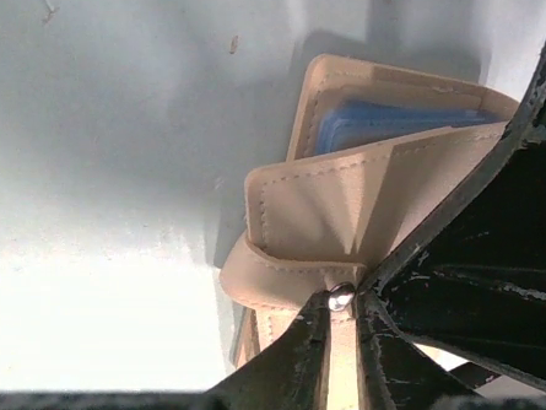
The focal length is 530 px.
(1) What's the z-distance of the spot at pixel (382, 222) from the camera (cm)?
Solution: about 14.5 centimetres
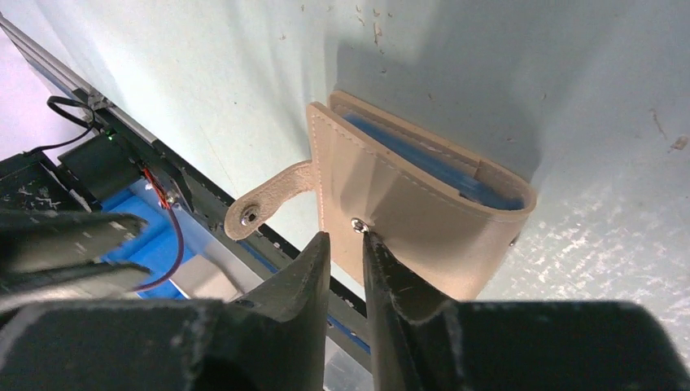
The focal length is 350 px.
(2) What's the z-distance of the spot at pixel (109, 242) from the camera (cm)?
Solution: about 15.3 centimetres
